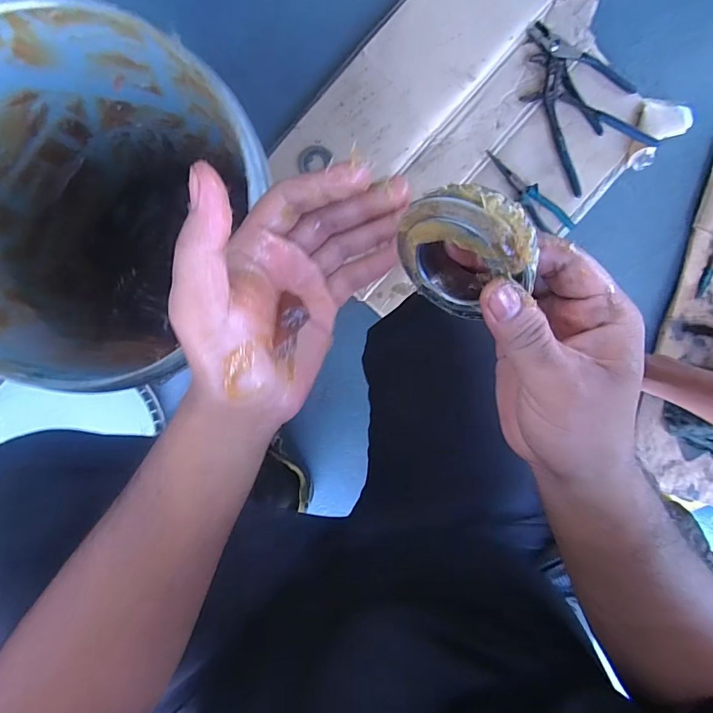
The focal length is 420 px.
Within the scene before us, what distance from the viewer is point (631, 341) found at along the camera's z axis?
0.196 metres

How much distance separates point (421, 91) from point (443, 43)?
9.3cm

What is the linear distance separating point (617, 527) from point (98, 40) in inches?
21.35

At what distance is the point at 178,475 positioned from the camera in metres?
0.216

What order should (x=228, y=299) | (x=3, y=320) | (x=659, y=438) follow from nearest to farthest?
1. (x=228, y=299)
2. (x=3, y=320)
3. (x=659, y=438)

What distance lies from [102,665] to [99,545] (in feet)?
0.207

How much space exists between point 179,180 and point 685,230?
33.72 inches

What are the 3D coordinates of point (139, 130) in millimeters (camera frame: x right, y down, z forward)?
(-272, -283, 526)

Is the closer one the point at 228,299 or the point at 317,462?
the point at 228,299

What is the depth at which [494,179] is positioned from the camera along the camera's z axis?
0.724 m

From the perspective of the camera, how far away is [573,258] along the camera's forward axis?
0.652ft

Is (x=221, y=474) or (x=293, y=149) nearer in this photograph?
(x=221, y=474)

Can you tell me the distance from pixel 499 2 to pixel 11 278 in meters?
0.841

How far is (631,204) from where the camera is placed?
732 mm

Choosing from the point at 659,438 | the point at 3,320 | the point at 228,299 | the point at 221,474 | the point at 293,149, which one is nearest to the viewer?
the point at 228,299

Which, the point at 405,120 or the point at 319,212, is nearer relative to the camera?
the point at 319,212

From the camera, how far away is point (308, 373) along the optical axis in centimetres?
24.9

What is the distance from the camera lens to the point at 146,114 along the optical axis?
49.8cm

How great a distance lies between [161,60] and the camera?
1.212ft

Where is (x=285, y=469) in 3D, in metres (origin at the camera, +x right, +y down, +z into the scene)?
(-0.105, 0.167, 0.625)

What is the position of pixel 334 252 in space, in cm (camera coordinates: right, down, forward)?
(-1.3, -6.3, 25.5)

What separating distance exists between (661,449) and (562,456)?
74.1cm

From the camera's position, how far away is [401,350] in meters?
0.484
